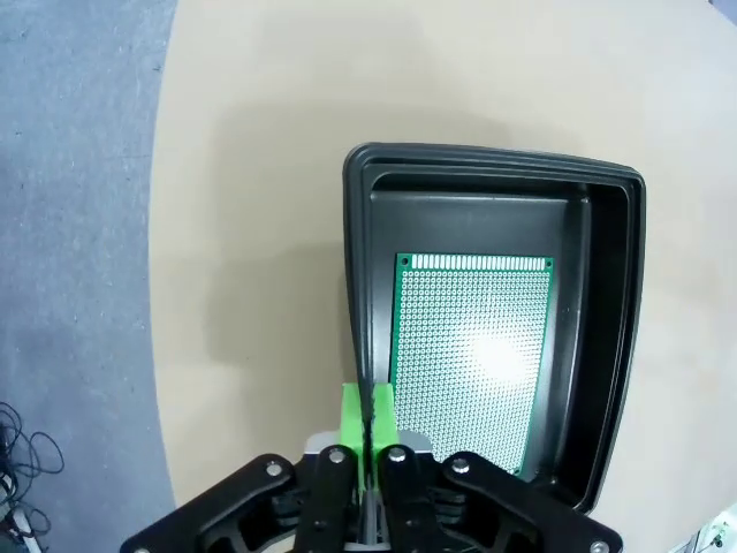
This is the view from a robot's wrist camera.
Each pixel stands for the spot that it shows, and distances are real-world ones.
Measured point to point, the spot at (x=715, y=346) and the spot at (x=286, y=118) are 368 mm apart.
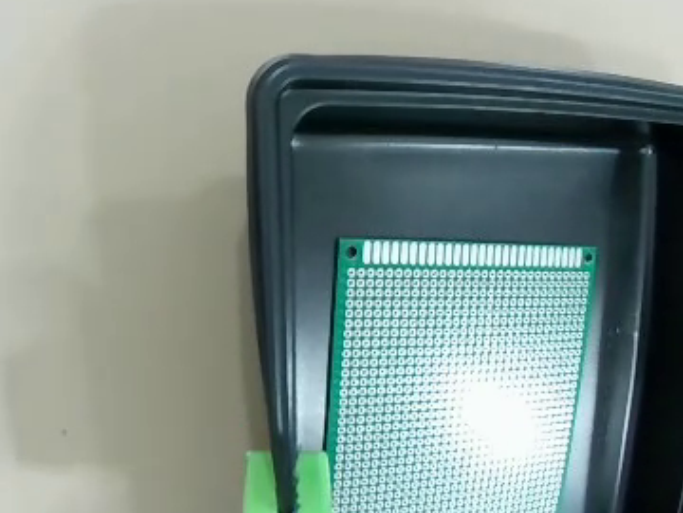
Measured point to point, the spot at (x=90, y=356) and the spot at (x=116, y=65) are 71 mm apart.
